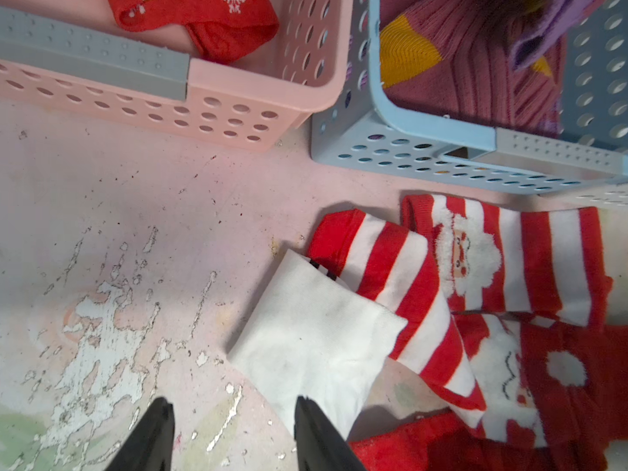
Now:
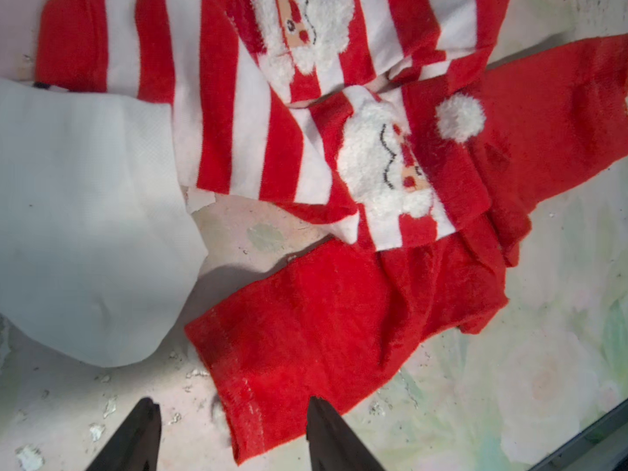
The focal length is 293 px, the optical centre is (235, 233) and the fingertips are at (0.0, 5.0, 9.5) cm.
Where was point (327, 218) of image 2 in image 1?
[460, 403]
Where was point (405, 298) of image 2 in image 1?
out of view
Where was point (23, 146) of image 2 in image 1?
[306, 303]
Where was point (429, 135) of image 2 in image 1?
[538, 368]
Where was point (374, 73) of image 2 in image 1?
[504, 308]
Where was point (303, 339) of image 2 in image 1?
out of view
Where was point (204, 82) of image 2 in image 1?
[410, 295]
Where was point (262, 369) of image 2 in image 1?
out of view
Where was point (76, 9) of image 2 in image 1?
[342, 224]
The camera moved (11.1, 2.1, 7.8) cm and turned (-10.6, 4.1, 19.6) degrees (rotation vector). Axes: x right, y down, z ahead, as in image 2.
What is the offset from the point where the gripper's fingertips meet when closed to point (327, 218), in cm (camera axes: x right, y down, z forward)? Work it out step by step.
Same point in image 1: (460, 403)
Lens distortion: small
Corrected for the turn = (460, 403) rotated by (10.6, -4.1, -19.6) degrees = (447, 261)
Shift in x = 447 − 327 = 120 px
Pixels from centre = 447 − 235 = 212 px
Depth = (focal length × move right − pixels from centre × move ahead) ÷ shift = (293 × 11.1 − 212 × 7.8) ÷ 120 = (3252.3 − 1653.6) ÷ 120 = 1598.7 ÷ 120 = 13.3 cm
Right of the camera = (x − centre x) × depth ÷ focal length = (327 − 235) × 13.3 ÷ 293 = 4.2 cm
Down from the camera = (y − centre y) × depth ÷ focal length = (218 − 233) × 13.3 ÷ 293 = -0.7 cm
From the fingertips = (right, down, depth) − fingertips = (4.2, -0.7, 13.3) − (0.0, 5.0, 9.5) = (4.2, -5.7, 3.8) cm
Between the fingers? no
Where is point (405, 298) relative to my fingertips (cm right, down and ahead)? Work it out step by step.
Same point in image 1: out of view, so can't triangulate
Estimated depth ≈ 15.4 cm
Right of the camera ≈ 8.9 cm
Down from the camera ≈ 3.2 cm
From the fingertips = (right, down, depth) − fingertips = (8.9, 3.2, 15.4) − (0.0, 5.0, 9.5) = (8.9, -1.8, 5.9) cm
Between the fingers? no
